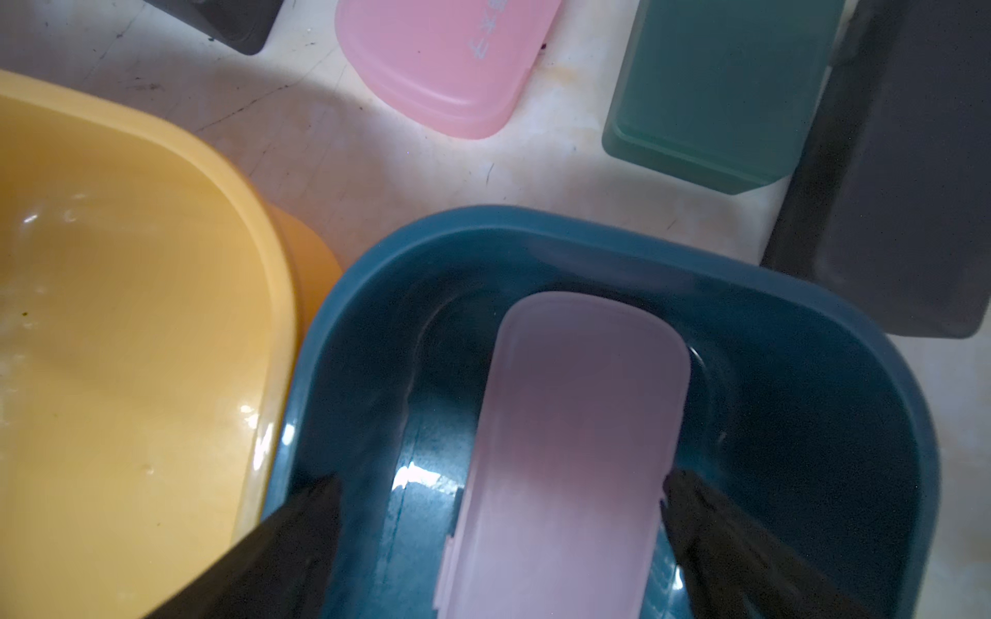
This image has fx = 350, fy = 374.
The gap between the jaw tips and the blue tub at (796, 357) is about 4.0 inches.
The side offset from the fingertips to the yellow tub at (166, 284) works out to 5.8 inches to the left.
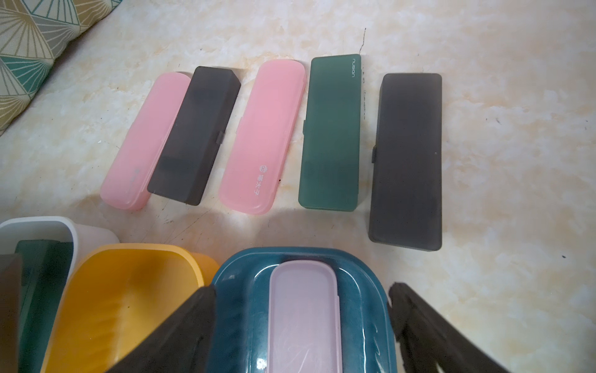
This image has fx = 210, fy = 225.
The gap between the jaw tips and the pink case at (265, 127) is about 9.8 inches.
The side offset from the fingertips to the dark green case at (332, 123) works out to 1.5 inches to the right.
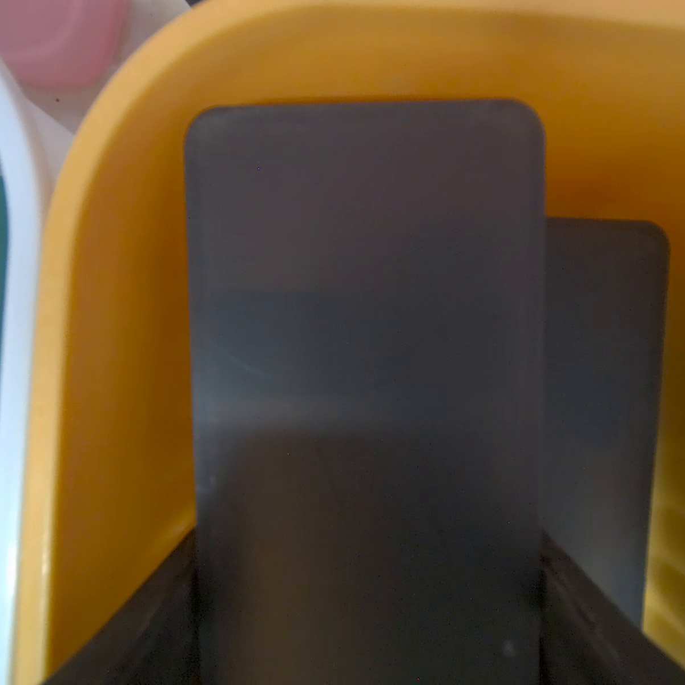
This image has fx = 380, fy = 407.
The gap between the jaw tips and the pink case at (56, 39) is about 7.6 inches.
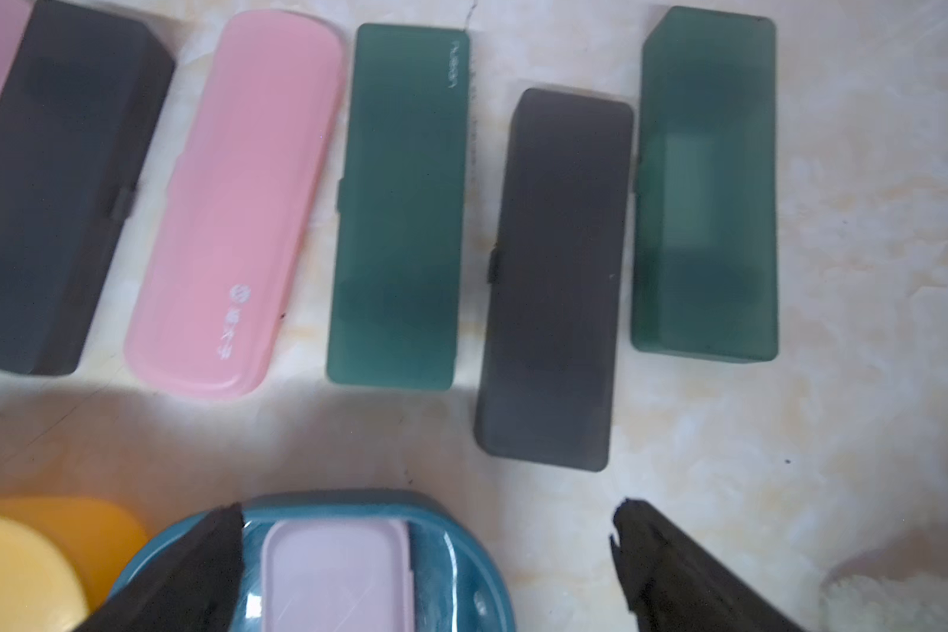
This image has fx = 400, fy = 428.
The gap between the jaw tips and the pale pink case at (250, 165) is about 8.7 inches.
